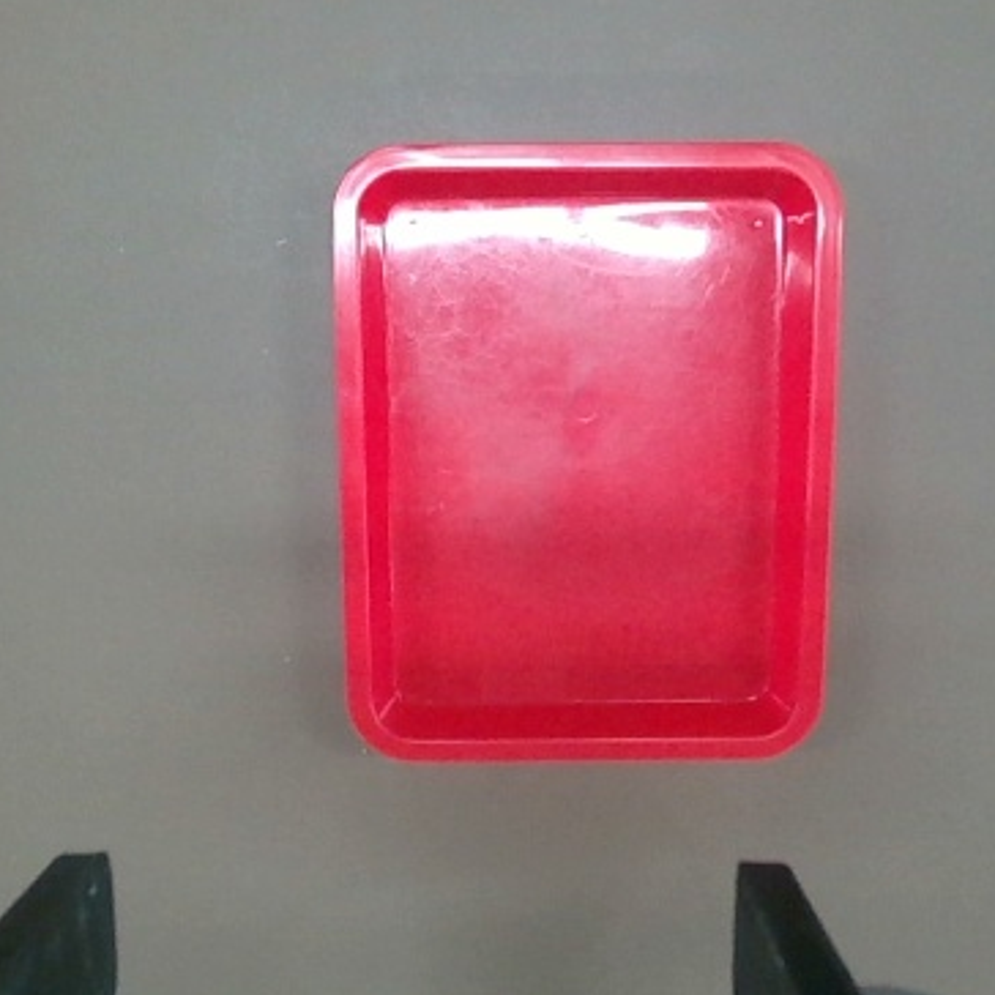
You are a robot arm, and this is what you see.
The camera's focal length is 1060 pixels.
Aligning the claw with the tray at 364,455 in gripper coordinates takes 6 cm to the left and 4 cm up.
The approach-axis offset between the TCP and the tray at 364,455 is 41 cm.
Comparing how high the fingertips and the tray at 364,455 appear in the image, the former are lower.
